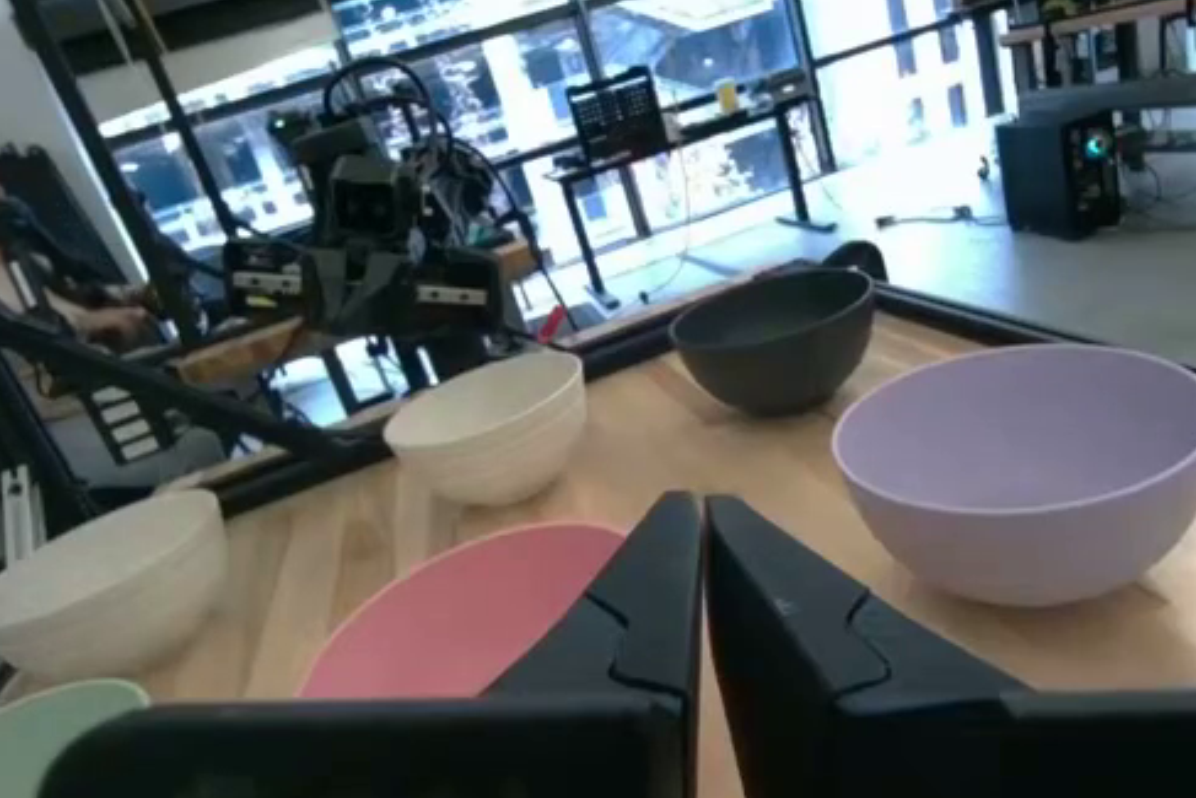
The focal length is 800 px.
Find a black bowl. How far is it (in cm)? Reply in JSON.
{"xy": [757, 344], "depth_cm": 52.6}
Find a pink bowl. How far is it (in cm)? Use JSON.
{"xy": [445, 627], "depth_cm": 38.2}
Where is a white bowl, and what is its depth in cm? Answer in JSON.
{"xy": [97, 605], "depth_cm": 46.0}
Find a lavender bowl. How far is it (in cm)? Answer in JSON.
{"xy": [1025, 455], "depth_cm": 40.6}
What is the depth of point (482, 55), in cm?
456.5
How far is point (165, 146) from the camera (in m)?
5.015
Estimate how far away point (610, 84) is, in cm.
416.9
